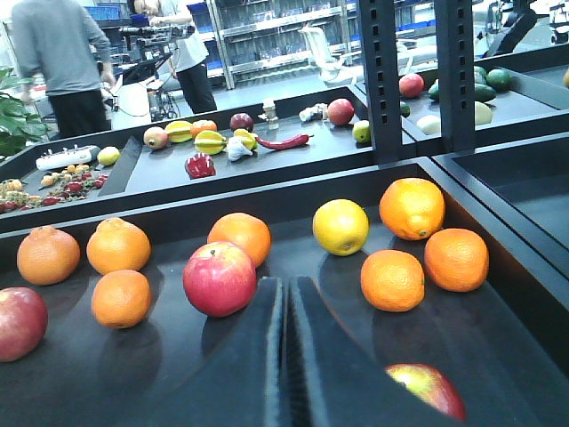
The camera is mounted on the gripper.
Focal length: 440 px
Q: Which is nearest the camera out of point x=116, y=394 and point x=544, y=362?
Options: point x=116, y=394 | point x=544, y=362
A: point x=544, y=362
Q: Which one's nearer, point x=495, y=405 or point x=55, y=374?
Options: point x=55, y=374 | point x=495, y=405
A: point x=495, y=405
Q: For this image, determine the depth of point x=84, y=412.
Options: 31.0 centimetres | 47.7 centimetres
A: 47.7 centimetres
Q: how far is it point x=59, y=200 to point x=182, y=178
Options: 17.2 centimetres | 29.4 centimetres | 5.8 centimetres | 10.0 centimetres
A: 29.4 centimetres
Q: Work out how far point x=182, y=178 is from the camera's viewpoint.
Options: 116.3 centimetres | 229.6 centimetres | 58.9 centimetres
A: 116.3 centimetres
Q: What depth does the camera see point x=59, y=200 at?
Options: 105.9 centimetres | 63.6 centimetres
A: 105.9 centimetres
